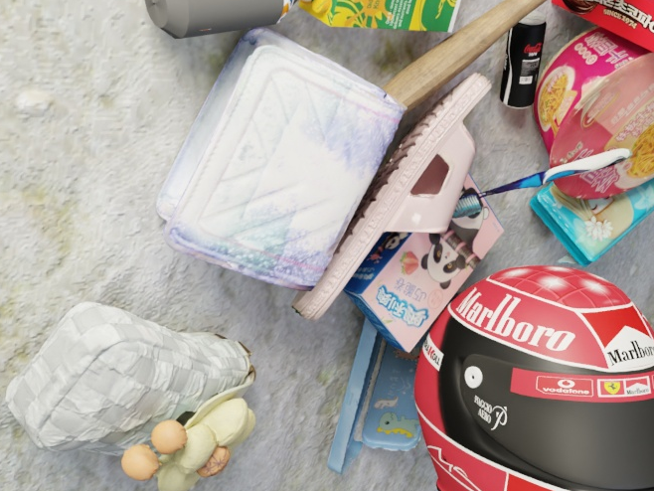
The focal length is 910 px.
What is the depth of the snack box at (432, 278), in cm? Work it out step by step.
Opposite edges: (488, 204), (388, 342)
Physical span ~ 15.3 cm
Span in the image = sqrt((488 - 388)**2 + (342 - 204)**2) = 170 px
Depth = focal length * physical span / span in the image = 910 * 15.3 / 170 = 81.9 cm
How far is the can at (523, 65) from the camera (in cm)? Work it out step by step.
Opposite edges: (533, 11), (518, 108)
Physical span ~ 8.6 cm
Span in the image = sqrt((533 - 518)**2 + (108 - 11)**2) = 98 px
Depth = focal length * physical span / span in the image = 910 * 8.6 / 98 = 79.9 cm
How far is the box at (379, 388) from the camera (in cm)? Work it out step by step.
Opposite edges: (373, 326), (335, 472)
Physical span ~ 15.1 cm
Span in the image = sqrt((373 - 335)**2 + (472 - 326)**2) = 151 px
Depth = focal length * physical span / span in the image = 910 * 15.1 / 151 = 91.0 cm
